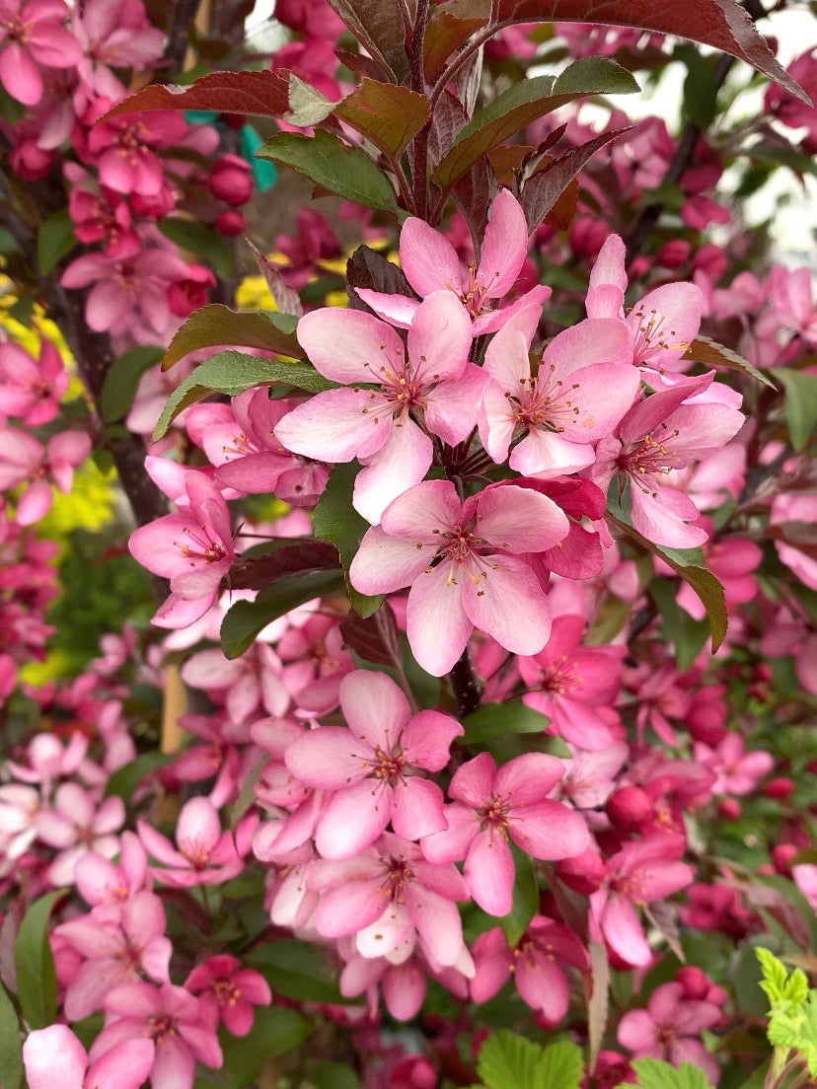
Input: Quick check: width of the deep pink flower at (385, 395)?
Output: approx. 45 mm
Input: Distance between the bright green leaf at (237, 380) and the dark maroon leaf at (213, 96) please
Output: approx. 68 mm
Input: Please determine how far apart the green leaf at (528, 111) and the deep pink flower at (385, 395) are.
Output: approx. 75 mm
